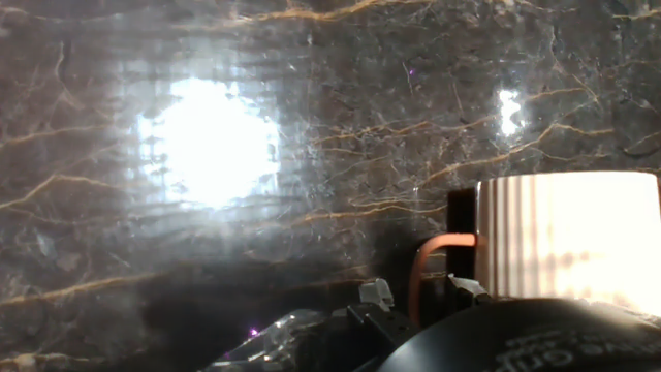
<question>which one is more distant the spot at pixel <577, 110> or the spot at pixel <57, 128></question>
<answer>the spot at pixel <577, 110></answer>
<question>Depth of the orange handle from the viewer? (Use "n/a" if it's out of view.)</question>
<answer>23.6 cm</answer>
